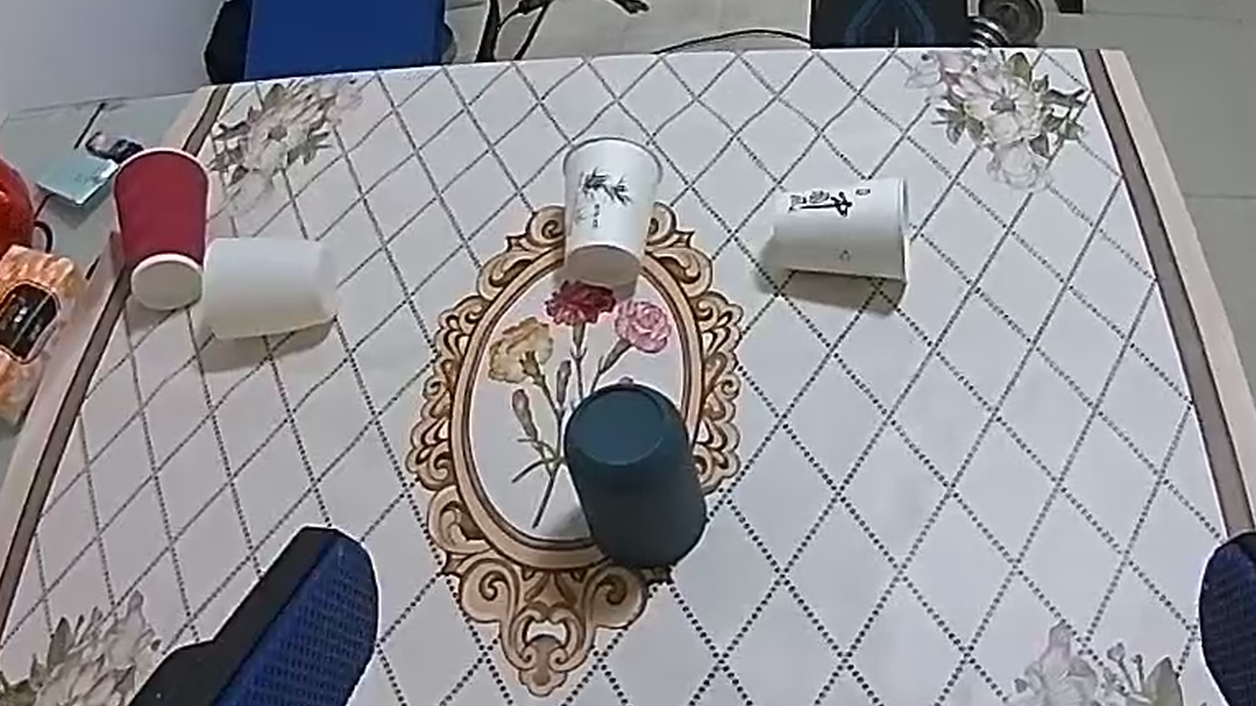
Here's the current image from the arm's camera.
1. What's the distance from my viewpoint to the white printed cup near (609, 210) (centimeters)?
I'd say 68.2 cm.
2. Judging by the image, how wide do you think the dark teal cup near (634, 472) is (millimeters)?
roughly 65 mm
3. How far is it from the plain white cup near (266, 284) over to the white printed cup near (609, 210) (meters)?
Approximately 0.252 m.
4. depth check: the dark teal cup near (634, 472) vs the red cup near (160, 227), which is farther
I'd go with the red cup.
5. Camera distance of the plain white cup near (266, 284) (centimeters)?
Estimated at 64.6 cm.
